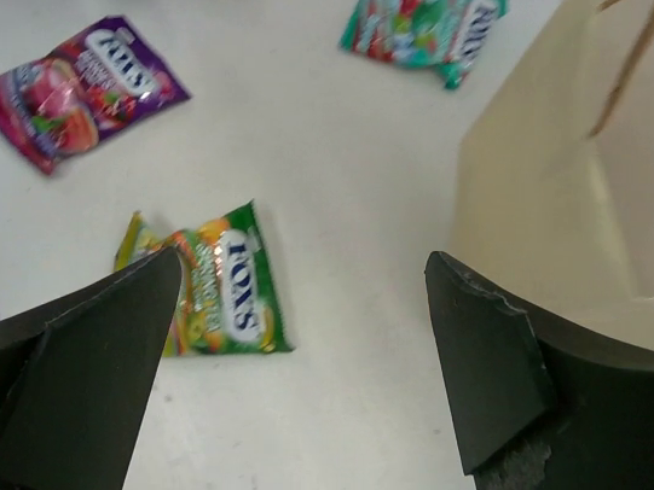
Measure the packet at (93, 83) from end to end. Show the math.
Physical size ≈ 17.0 cm
Edges: (2, 133), (153, 51)
Size in the image = √((153 − 2)² + (133 − 51)²) = 172 px
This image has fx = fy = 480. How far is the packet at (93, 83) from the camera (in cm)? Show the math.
Distance from the camera = focal length × physical size / size in the image = 480 × 17.0 / 172 = 47.4 cm
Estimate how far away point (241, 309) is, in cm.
40.3
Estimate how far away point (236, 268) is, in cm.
40.4
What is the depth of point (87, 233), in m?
0.45
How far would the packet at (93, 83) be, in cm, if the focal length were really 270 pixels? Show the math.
Distance from the camera = focal length × physical size / size in the image = 270 × 17.0 / 172 = 26.7 cm
